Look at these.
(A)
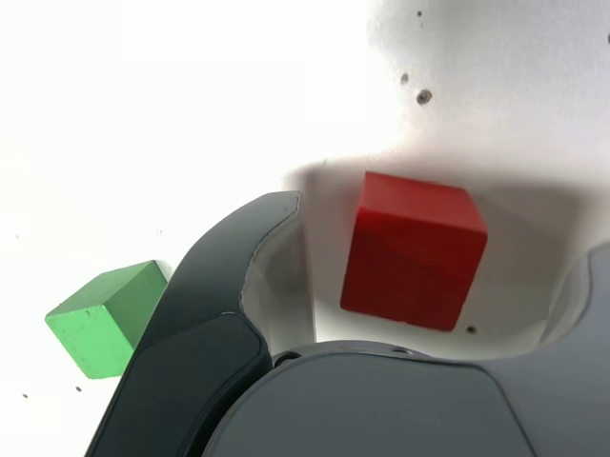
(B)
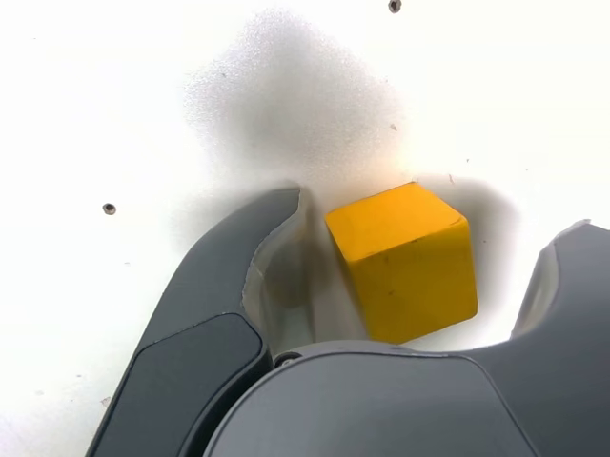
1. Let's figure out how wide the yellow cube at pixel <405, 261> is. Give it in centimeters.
4.1 cm
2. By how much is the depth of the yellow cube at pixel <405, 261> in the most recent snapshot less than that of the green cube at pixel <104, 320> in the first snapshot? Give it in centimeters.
4.6 cm
